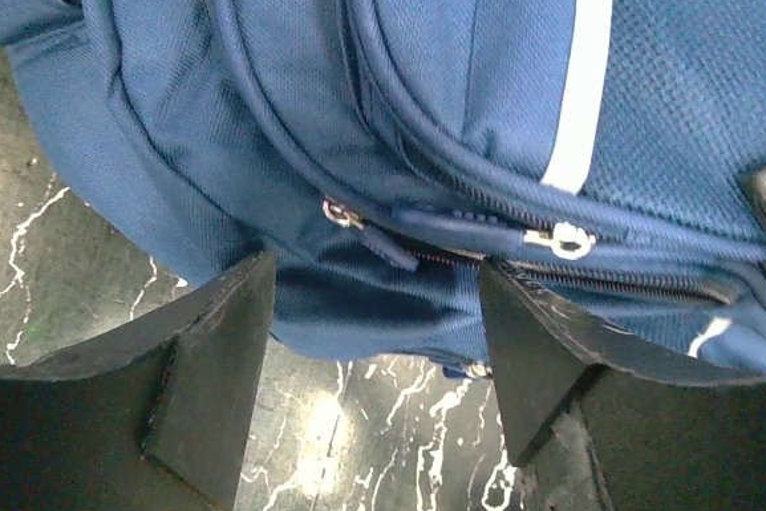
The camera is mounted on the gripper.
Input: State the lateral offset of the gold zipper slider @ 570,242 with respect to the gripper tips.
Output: right 4.8 centimetres
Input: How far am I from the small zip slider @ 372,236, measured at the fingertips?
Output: 1.3 centimetres
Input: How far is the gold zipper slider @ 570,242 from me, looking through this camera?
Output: 12.6 centimetres
